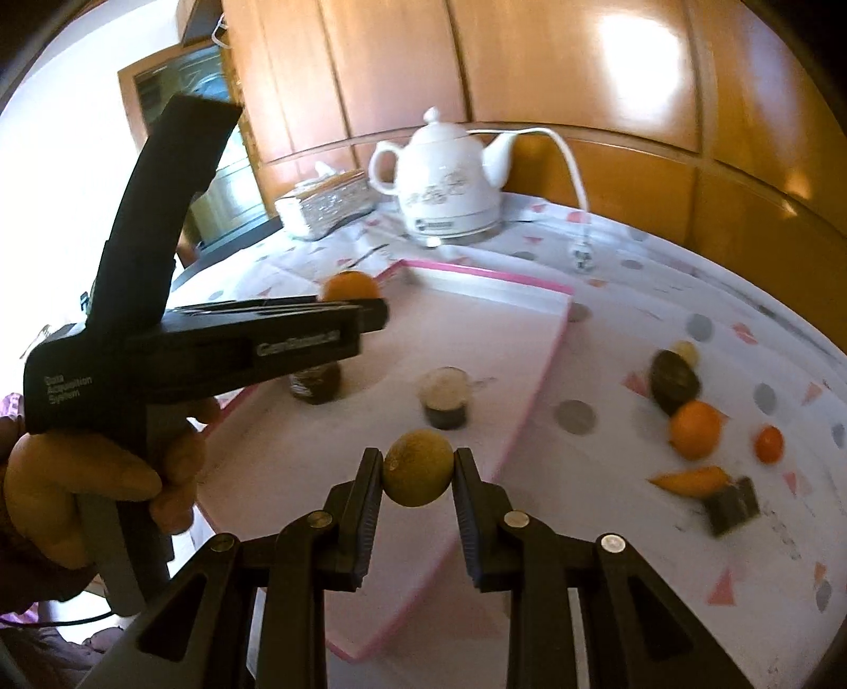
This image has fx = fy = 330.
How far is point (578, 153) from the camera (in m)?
0.350
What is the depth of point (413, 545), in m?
0.158
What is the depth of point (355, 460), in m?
0.202
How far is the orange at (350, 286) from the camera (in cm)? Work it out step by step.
Real span ≈ 3.4 cm
Opposite edges: (323, 286), (378, 286)
Span in pixels = 378 - 323 = 55 px
Distance = focal length · real span / span in pixels = 330 · 3.4 / 55 = 20.4 cm
